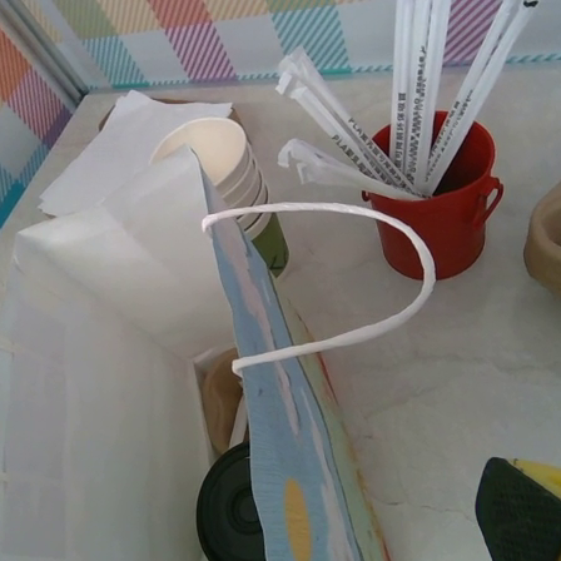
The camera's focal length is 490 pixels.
> From the camera's viewpoint, should the red cup at pixel x=448, y=219 be moved left or right to close the sideways gap to the round black lid at pixel x=228, y=525?
Left
> To make space for a caption beside the round black lid at pixel x=228, y=525, away from the red cup at pixel x=448, y=219, should the image be padded on the left or right edge?
Left
